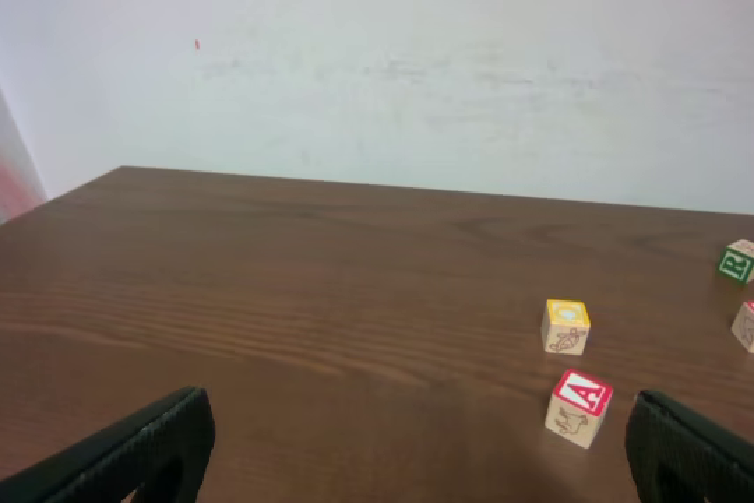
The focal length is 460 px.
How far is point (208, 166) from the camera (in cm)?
68.9
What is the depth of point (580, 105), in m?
0.561
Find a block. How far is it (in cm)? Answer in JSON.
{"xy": [582, 393], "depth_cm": 28.0}
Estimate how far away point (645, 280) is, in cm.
44.2
